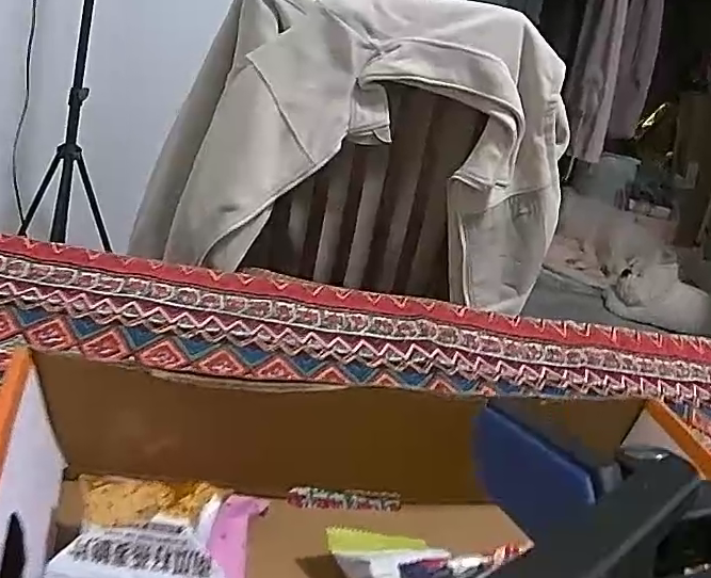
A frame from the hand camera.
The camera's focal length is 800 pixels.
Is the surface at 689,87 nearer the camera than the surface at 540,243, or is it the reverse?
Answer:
surface at 540,243
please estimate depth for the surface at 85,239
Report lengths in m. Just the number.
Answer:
1.79
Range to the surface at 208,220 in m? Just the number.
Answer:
1.08
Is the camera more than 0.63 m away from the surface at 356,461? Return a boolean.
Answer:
false
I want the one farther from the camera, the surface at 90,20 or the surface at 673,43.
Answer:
surface at 673,43
